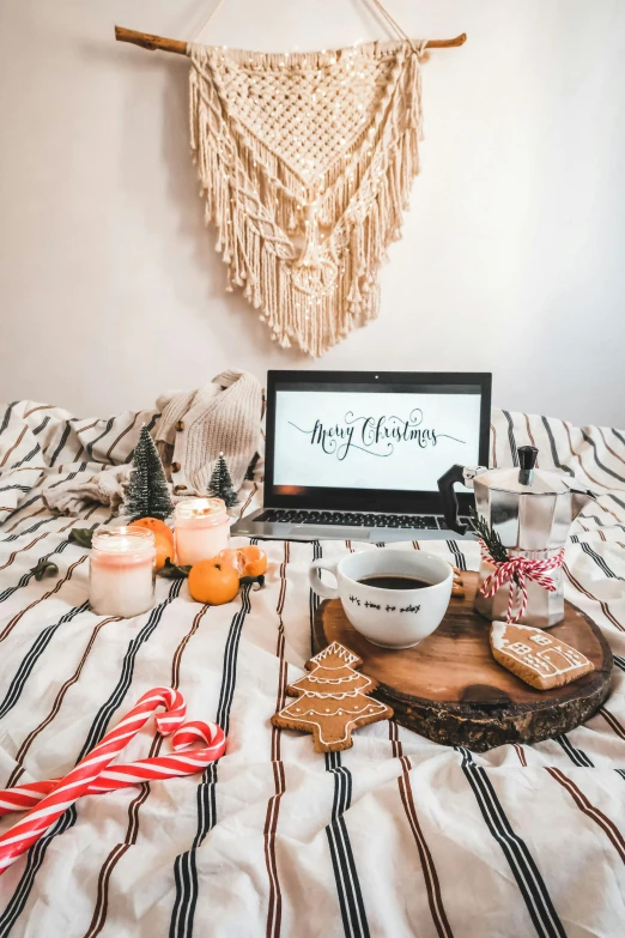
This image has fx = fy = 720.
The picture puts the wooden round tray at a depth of 64.5 cm.
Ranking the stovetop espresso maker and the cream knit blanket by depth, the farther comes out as the cream knit blanket.
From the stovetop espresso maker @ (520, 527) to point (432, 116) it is 131.5 cm.
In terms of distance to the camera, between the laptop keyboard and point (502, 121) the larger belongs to point (502, 121).
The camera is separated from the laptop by 118.5 cm.
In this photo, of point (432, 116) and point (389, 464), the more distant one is point (432, 116).
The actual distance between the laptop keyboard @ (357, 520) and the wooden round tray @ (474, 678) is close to 48.7 cm.
